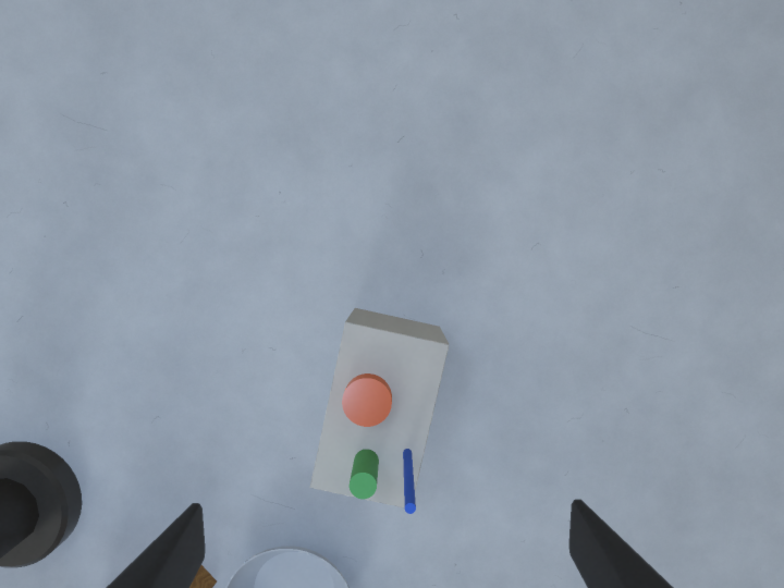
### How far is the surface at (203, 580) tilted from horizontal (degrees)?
66 deg

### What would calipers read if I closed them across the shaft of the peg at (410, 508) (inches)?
0.2 in

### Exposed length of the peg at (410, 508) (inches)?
2.7 in

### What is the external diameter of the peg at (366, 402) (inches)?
1.1 in

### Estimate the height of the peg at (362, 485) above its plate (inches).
1.3 in

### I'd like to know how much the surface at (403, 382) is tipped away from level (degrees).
0 deg

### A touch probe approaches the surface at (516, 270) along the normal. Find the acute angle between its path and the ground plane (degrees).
90 deg

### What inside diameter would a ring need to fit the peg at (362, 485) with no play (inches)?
0.6 in

